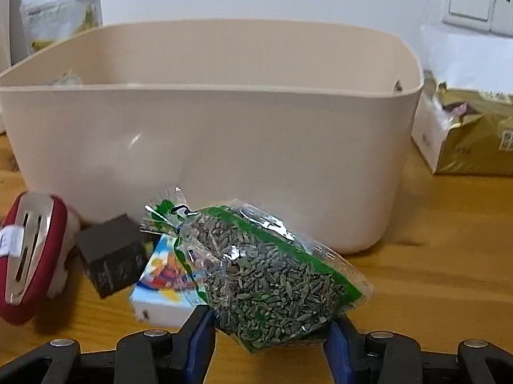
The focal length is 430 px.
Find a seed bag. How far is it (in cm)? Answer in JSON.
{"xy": [268, 282], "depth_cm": 12.1}
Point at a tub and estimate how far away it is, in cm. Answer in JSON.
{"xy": [291, 119], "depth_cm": 21.6}
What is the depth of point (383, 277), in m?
0.272
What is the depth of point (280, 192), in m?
0.247
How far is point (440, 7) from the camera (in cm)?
60.0
